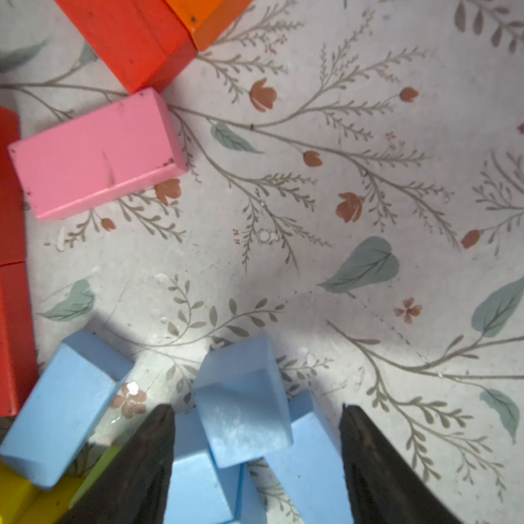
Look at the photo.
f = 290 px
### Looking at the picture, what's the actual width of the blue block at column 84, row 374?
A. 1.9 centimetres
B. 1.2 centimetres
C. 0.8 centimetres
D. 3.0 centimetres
D

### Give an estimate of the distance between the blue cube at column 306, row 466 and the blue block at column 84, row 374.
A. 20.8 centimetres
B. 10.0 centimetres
B

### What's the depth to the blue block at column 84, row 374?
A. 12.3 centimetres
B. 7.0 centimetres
A

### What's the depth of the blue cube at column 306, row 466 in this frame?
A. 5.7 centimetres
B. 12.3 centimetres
B

